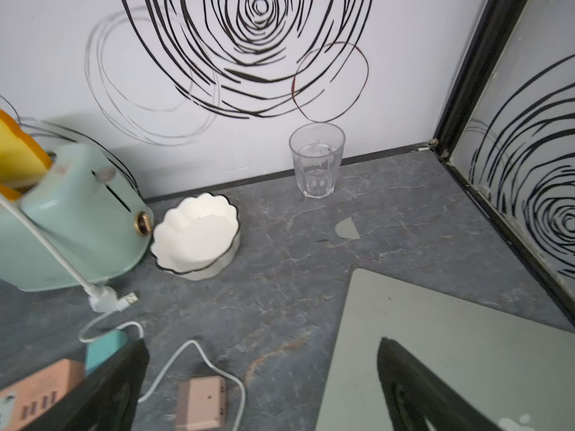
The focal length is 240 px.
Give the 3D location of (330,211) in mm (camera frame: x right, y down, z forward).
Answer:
(67, -6, 402)

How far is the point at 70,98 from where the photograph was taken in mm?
354

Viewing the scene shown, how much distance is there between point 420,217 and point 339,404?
261 millimetres

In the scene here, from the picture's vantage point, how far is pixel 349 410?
239mm

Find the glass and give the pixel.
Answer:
[316,164]

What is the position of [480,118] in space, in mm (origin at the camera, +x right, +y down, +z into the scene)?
(315, -150, 435)

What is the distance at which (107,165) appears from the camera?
30.1 centimetres

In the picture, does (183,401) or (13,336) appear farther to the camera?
(13,336)

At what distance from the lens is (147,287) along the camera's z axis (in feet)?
1.14

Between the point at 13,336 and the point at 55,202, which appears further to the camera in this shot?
the point at 13,336

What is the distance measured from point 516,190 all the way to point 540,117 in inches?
3.75

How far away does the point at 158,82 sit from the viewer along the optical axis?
1.185 ft

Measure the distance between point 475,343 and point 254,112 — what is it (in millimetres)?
409

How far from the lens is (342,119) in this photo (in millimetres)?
450

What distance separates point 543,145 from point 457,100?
132 millimetres

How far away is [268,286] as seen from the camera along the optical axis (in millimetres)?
335

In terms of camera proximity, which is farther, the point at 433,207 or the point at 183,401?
the point at 433,207

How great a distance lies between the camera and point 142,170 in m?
0.46
